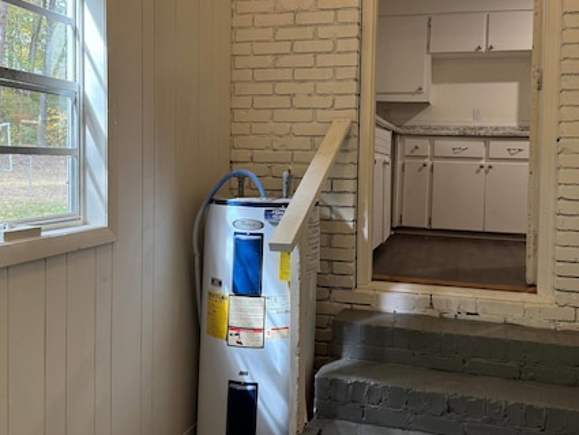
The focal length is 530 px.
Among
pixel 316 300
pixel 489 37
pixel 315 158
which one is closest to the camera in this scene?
pixel 315 158

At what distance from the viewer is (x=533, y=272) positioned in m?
2.68

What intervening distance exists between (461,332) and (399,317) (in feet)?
0.98

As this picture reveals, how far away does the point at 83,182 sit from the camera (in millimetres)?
1749

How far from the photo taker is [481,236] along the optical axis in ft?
16.3

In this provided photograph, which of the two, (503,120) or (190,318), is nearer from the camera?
(190,318)

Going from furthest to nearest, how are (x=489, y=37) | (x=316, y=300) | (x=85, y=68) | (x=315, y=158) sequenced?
(x=489, y=37) > (x=316, y=300) > (x=315, y=158) > (x=85, y=68)

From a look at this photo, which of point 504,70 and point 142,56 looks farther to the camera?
point 504,70

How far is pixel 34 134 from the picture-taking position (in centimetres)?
156

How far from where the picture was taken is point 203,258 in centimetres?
232

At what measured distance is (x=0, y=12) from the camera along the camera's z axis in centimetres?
141

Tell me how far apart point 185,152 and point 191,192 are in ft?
0.62

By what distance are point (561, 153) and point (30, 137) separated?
2.17 m

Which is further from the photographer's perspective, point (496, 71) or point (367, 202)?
point (496, 71)

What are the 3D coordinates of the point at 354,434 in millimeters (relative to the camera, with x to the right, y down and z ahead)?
(253, 832, 2110)

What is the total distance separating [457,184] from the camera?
497 centimetres

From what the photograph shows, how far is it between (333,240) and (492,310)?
0.82 m

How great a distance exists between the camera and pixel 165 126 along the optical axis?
6.92ft

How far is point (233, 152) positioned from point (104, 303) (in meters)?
1.24

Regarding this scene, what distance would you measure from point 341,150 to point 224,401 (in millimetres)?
1277

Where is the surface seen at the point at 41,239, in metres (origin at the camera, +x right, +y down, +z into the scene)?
(-0.69, 0.06, 1.48)

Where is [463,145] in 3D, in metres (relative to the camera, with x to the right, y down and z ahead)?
(1.64, -0.68, 4.93)

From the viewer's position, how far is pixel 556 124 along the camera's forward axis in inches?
93.9
